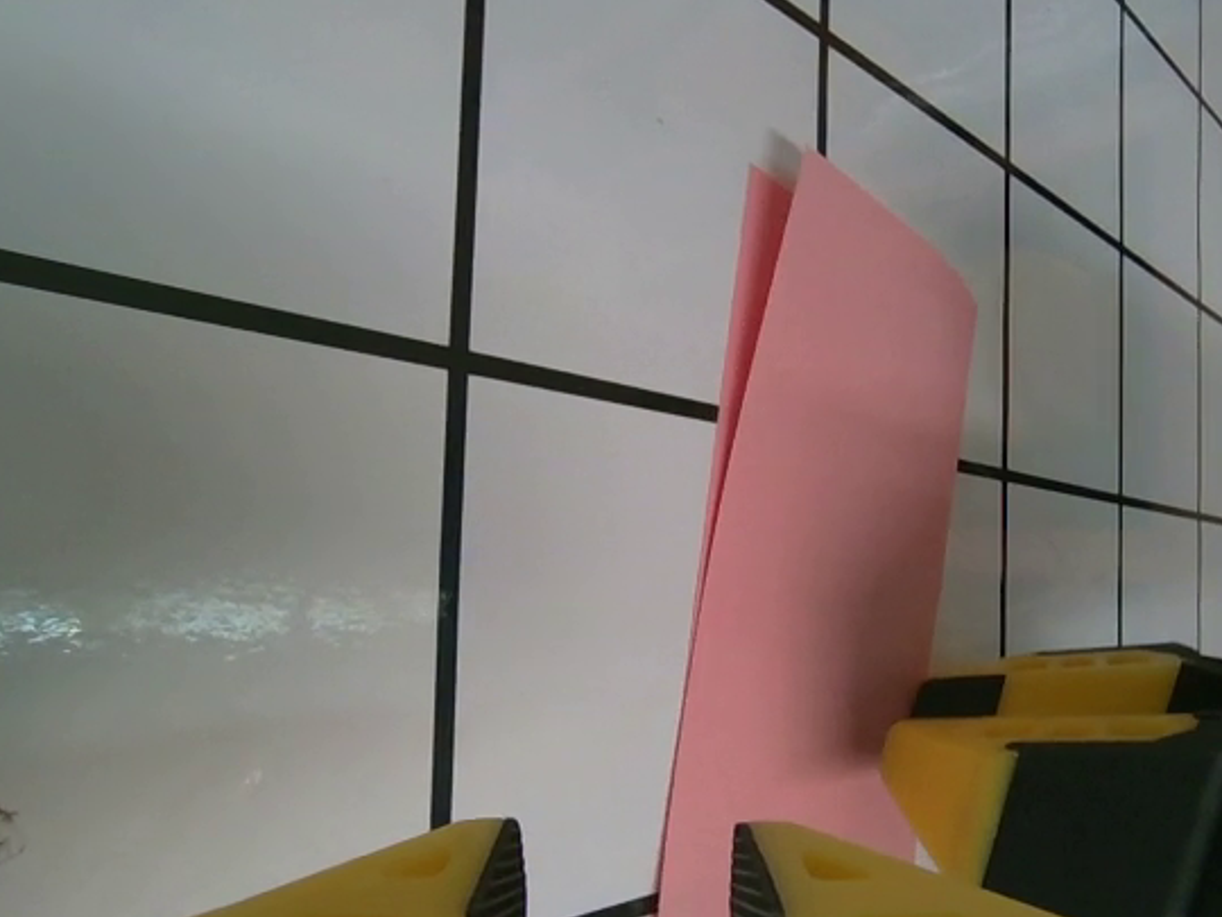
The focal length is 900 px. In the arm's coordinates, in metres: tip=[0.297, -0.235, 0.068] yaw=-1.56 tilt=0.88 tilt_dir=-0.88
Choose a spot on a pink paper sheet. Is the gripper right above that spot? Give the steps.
Pink paper sheet: at (833, 483)
Going straight down, the gripper lands at: (362, 772)
Offset right in the image ≈ 0.123 m
Offset up in the image ≈ 0.053 m
Image right, in the arm's axes = (cos(yaw), sin(yaw)) = (cos(-1.56), sin(-1.56)) = (0.011, -1.000)
Image up, in the arm's axes = (-sin(yaw), cos(yaw)) = (1.000, 0.011)
Move = offset right × image right + offset up × image up = 0.123 × (0.011, -1.000) + 0.053 × (1.000, 0.011) = (0.054, -0.122) m
Target = tip + move = (0.297, -0.235) + (0.054, -0.122) = (0.351, -0.357) m
Distance to move = √(0.054² + (-0.122)²) = 0.133 m
Lined up (within 0.02 m)? 0.133 ≥ 0.02, so no
